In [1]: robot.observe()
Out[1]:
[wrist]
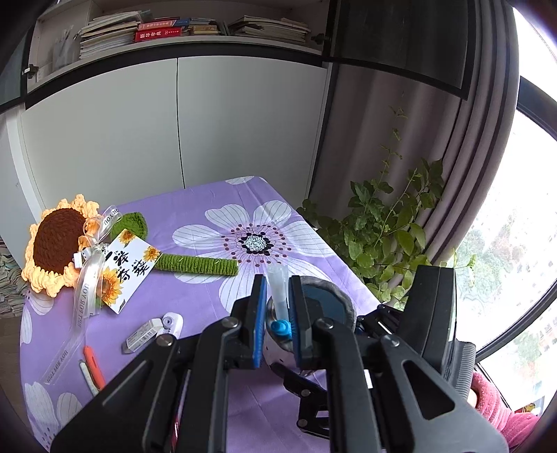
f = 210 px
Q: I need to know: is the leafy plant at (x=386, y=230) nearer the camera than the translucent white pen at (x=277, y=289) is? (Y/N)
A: N.
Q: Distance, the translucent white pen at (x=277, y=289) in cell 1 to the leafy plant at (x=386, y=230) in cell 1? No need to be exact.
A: About 50 centimetres apart.
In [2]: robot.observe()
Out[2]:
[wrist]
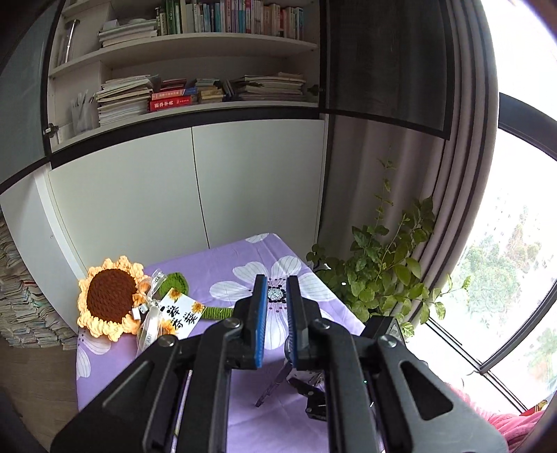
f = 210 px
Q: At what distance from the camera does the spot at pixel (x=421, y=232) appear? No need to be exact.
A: I'd say 61 centimetres.
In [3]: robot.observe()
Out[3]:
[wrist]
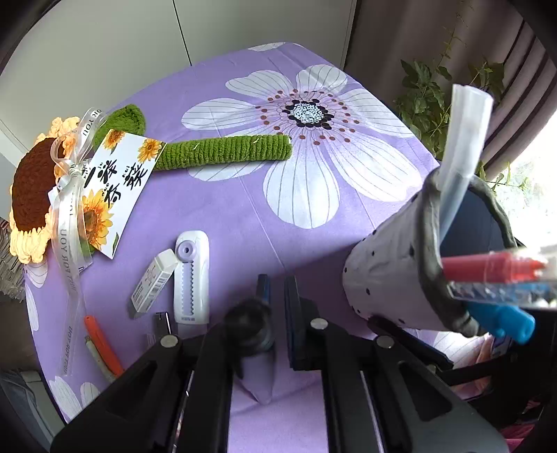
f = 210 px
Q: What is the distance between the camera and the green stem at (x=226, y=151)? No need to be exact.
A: The depth is 17 centimetres.
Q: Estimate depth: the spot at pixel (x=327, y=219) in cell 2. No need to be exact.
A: 107 centimetres from the camera.
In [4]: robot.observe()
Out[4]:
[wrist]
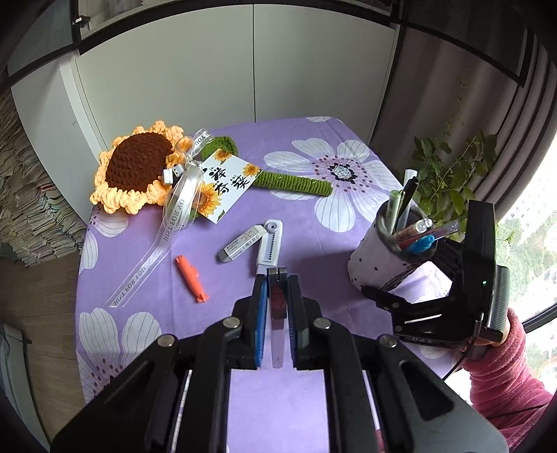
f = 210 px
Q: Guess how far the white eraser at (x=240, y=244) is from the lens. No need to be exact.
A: Its depth is about 26 centimetres.
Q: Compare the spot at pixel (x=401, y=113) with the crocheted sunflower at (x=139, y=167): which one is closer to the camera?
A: The crocheted sunflower at (x=139, y=167) is in front.
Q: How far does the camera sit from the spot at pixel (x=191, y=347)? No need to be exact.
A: 7 centimetres or so.
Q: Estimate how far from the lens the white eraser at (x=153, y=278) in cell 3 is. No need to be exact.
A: 13 centimetres or so.
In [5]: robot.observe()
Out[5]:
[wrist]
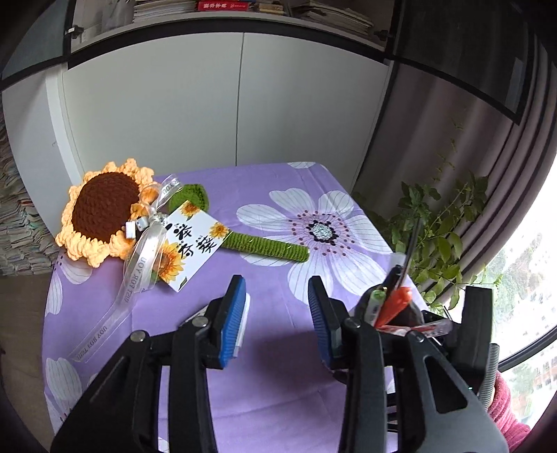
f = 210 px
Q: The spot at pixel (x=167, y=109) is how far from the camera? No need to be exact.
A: The depth is 46 centimetres.
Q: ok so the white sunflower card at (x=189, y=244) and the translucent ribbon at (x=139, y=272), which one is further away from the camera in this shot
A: The white sunflower card is farther.
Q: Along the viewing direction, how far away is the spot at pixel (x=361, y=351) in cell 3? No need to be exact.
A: I'd estimate 7 centimetres.
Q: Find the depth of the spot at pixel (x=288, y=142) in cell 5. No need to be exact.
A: It's about 68 centimetres away.
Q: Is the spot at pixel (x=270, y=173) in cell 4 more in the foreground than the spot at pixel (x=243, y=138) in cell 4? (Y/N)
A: Y.
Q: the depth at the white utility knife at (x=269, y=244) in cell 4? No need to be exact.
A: About 26 centimetres.
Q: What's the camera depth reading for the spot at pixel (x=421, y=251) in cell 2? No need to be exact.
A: Close to 65 centimetres.
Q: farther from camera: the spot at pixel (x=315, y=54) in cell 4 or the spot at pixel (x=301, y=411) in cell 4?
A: The spot at pixel (x=315, y=54) in cell 4 is further away.
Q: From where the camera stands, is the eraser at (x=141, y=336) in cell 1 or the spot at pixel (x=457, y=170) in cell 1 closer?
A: That would be the eraser at (x=141, y=336) in cell 1.
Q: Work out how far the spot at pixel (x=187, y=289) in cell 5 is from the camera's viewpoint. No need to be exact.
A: Estimated at 24 centimetres.
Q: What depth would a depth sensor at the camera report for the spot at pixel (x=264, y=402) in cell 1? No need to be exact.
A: 17 centimetres or so.
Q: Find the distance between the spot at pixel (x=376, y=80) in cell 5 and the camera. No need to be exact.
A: Approximately 58 centimetres.
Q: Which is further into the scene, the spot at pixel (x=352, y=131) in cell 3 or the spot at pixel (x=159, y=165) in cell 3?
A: The spot at pixel (x=352, y=131) in cell 3 is deeper.
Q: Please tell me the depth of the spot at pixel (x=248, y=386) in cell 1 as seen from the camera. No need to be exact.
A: 18 centimetres or so.
